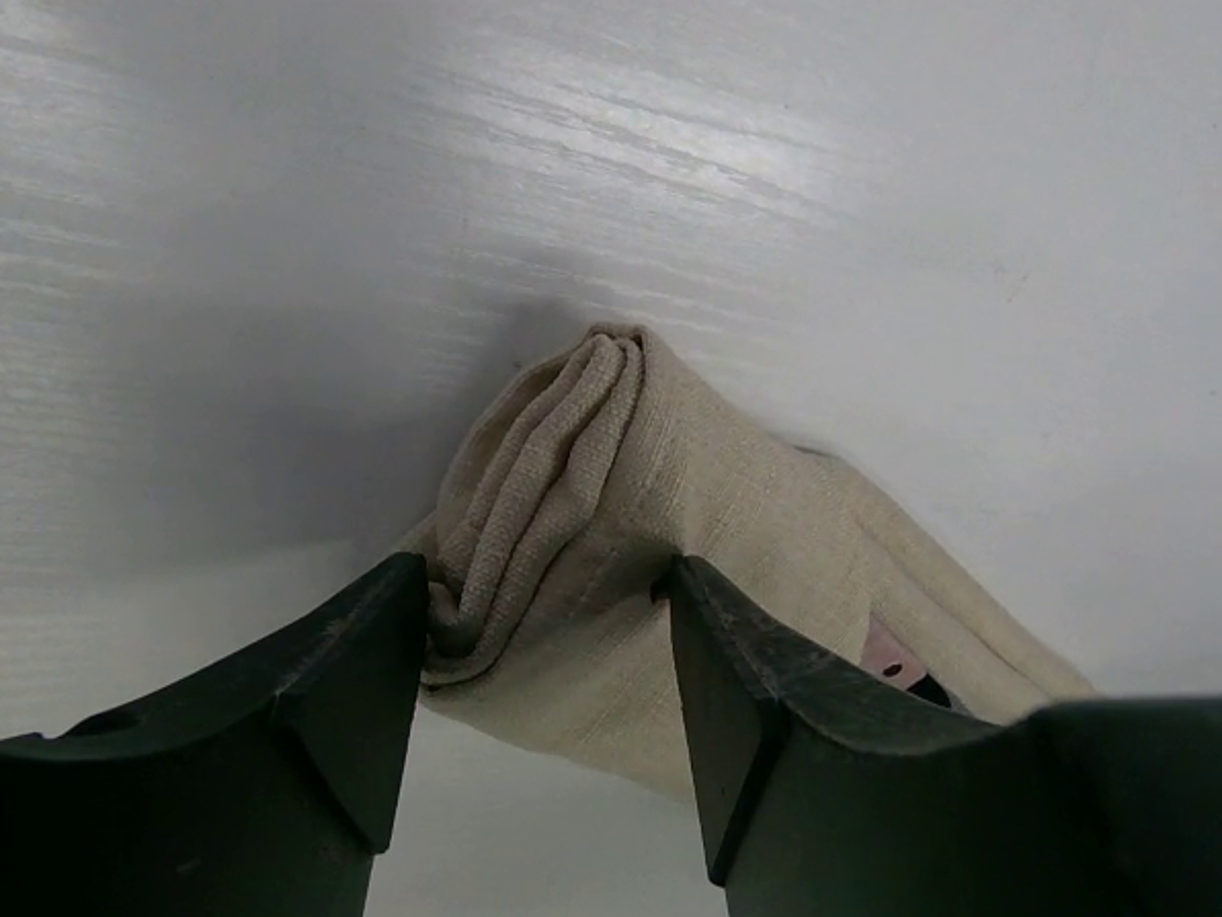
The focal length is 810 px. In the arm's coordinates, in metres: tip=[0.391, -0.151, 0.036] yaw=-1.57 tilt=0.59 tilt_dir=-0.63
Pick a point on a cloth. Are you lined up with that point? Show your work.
Cloth: at (607, 464)
Spot straight below the gripper: (548, 568)
Error right in the image ≈ 0.007 m
Error up in the image ≈ 0.024 m
Image right, in the arm's axes = (cos(yaw), sin(yaw)) = (cos(-1.57), sin(-1.57)) = (0.001, -1.000)
Image up, in the arm's axes = (-sin(yaw), cos(yaw)) = (1.000, 0.001)
Move = error right · image right + error up · image up = 0.007 · (0.001, -1.000) + 0.024 · (1.000, 0.001) = (0.024, -0.007) m
Target = tip + move = (0.391, -0.151) + (0.024, -0.007) = (0.415, -0.158) m
Distance to move = √(0.024² + (-0.007)²) = 0.025 m
Lined up (within 0.02 m)? 0.025 ≥ 0.02, so no
